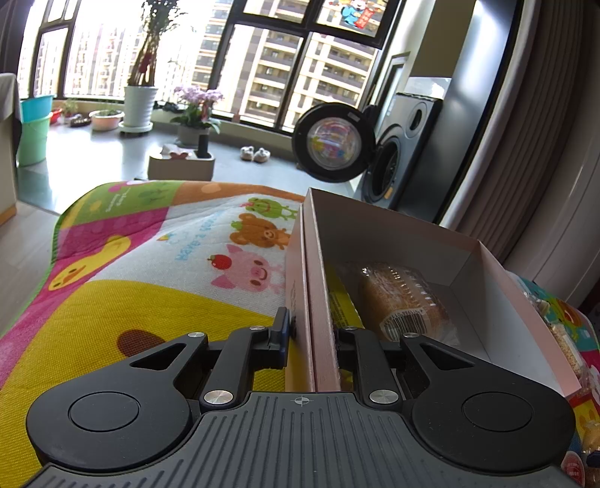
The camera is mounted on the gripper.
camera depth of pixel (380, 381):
6.5 cm
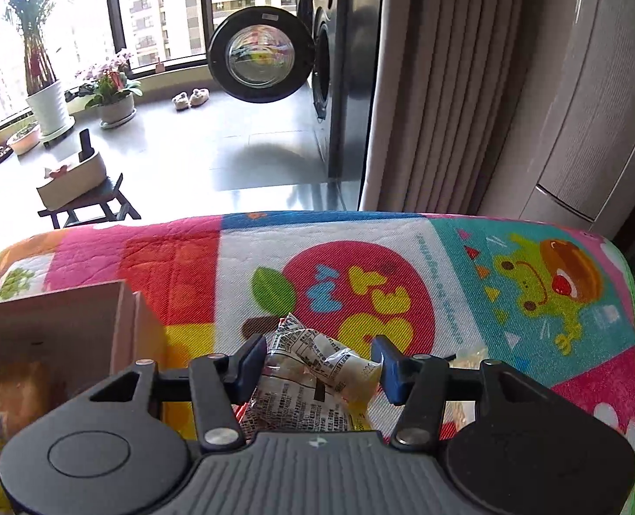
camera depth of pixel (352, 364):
12.3 cm
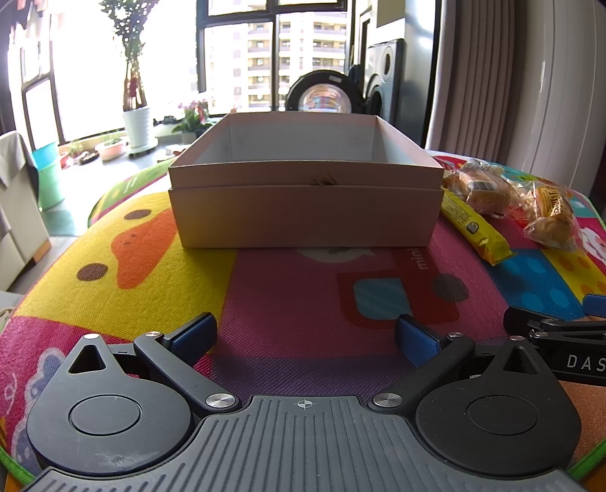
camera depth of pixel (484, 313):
16.2 cm
